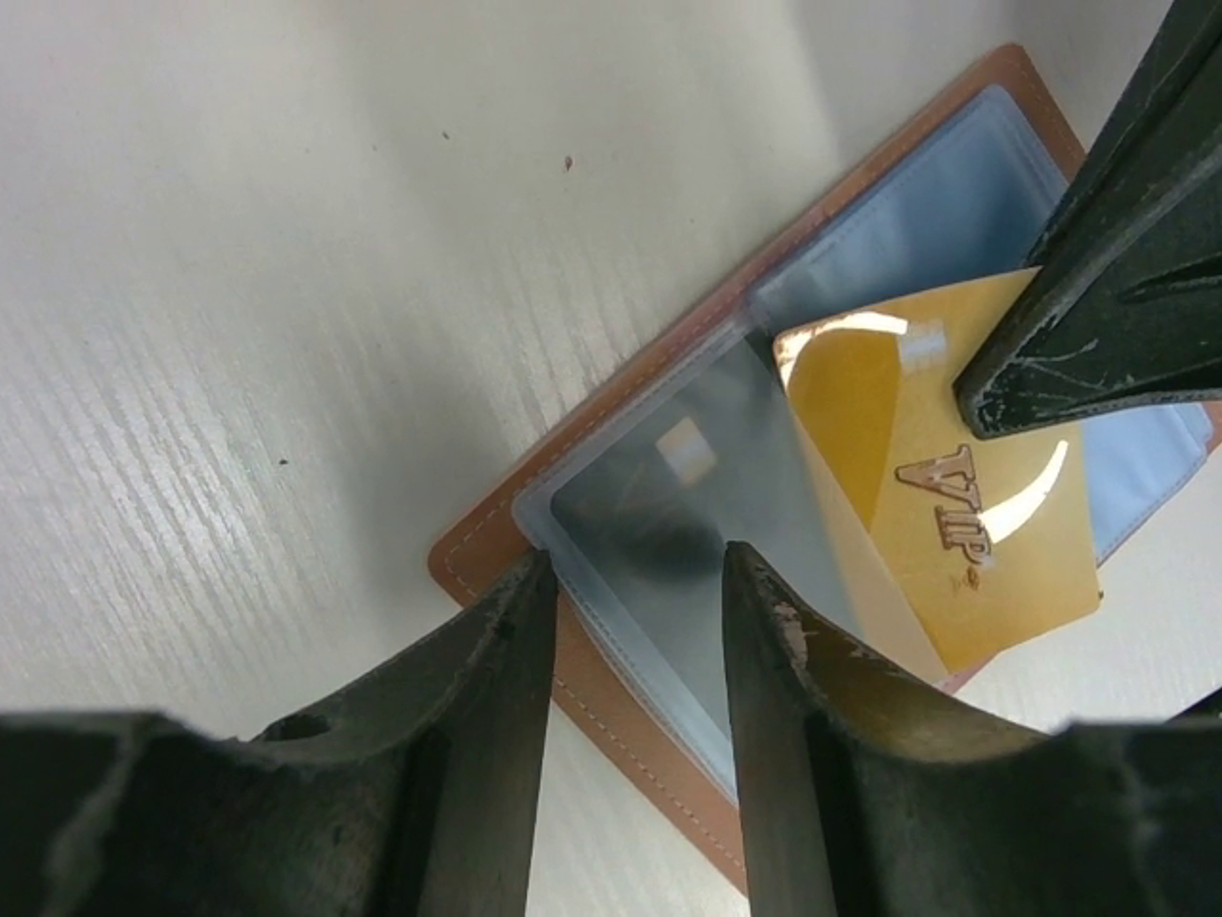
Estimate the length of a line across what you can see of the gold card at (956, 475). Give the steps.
Physical size ~ 4.9 cm
Edge pixels: (852, 506), (1079, 439)
Size in the image = sqrt((1079 - 852)**2 + (506 - 439)**2) = 237 px
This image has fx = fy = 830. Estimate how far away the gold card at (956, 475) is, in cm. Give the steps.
Depth = focal length * physical size / size in the image = 830 * 4.9 / 237 = 17.2 cm
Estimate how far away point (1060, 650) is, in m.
0.196
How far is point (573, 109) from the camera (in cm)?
14.7
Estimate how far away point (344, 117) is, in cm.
13.5
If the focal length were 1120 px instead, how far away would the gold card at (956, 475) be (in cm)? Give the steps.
Depth = focal length * physical size / size in the image = 1120 * 4.9 / 237 = 23.2 cm
